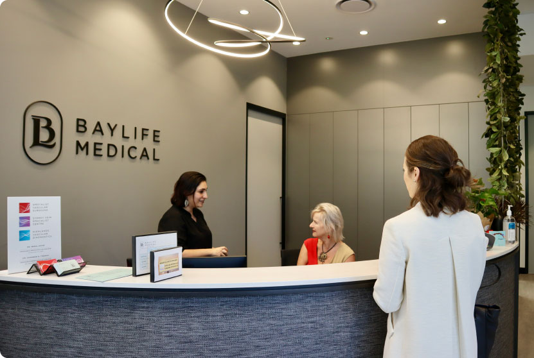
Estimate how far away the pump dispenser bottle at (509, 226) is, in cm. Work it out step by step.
Endpoints: (508, 205), (509, 243)
Physical size ≈ 31.4 cm
Apparent size = √((509 − 508)² + (243 − 205)²) = 38 px
Focal length ≈ 420 px
Distance from the camera = focal length × physical size / apparent size = 420 × 31.4 / 38 = 347.1 cm
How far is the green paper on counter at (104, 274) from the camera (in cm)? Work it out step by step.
Endpoints: (79, 279), (131, 268)
Physical size ≈ 26.7 cm
Apparent size = √((131 − 79)² + (279 − 268)²) = 53 px
Distance from the camera = focal length × physical size / apparent size = 420 × 26.7 / 53 = 211.6 cm
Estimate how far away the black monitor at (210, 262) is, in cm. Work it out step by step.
Endpoints: (182, 262), (246, 262)
Physical size ≈ 38.2 cm
Apparent size = 246 − 182 = 64 px
Distance from the camera = focal length × physical size / apparent size = 420 × 38.2 / 64 = 250.7 cm
